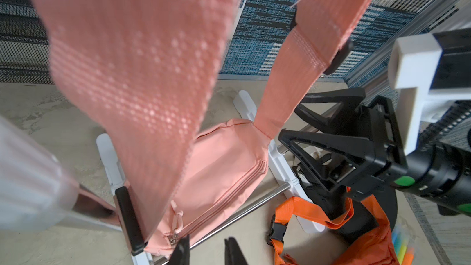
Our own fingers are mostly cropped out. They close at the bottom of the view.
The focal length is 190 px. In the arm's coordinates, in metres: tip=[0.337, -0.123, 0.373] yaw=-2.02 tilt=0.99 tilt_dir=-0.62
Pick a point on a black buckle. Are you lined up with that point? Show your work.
Black buckle: at (277, 231)
Going straight down, the gripper lands at: (166, 252)
Offset right in the picture ≈ 0.248 m
Offset up in the picture ≈ 0.038 m
Picture right, in the arm's axes = (cos(yaw), sin(yaw)) = (cos(-2.02), sin(-2.02)) = (-0.434, -0.901)
Picture up, in the arm's axes = (-sin(yaw), cos(yaw)) = (0.901, -0.434)
Move = offset right × picture right + offset up × picture up = 0.248 × (-0.434, -0.901) + 0.038 × (0.901, -0.434) = (-0.073, -0.240) m
Goal = tip + move = (0.337, -0.123) + (-0.073, -0.240) = (0.264, -0.363) m
Distance to move = √((-0.073)² + (-0.240)²) = 0.251 m
Lined up (within 0.02 m)? 0.251 ≥ 0.02, so no
